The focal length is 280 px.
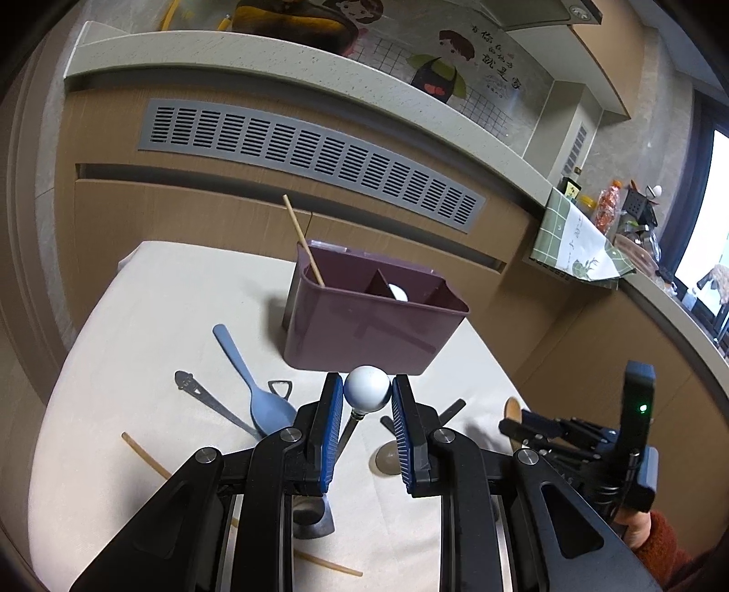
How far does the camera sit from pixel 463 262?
1.792ft

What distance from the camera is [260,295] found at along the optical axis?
13.74 inches

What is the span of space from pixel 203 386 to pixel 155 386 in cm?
4.8

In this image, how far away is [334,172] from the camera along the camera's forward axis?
380 mm

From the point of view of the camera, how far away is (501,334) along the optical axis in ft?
2.424

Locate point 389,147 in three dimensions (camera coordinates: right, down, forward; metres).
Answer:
(0.037, -0.242, 0.377)

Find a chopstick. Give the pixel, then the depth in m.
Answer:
(303, 242), 0.266 m

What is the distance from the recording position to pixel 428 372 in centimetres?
35.4

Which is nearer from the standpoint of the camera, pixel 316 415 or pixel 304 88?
pixel 316 415

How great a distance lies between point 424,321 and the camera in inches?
10.84

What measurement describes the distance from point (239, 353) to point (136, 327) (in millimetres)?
122

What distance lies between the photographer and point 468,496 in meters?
0.052

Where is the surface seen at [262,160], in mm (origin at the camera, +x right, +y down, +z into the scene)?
(-145, -206, 339)

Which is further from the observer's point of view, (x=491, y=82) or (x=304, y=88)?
(x=491, y=82)

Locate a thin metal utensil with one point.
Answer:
(348, 435)

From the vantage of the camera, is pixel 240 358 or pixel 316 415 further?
pixel 240 358

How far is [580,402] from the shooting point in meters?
0.656

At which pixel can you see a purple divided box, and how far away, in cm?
[365, 328], 25.9 cm

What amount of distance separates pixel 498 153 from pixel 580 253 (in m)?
0.396

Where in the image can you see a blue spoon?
[264,401]

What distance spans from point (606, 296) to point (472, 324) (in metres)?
0.489

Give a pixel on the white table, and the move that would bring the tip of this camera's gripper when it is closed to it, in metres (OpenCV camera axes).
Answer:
(160, 296), offset (-0.244, -0.047, 0.139)

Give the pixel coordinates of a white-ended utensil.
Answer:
(399, 292)
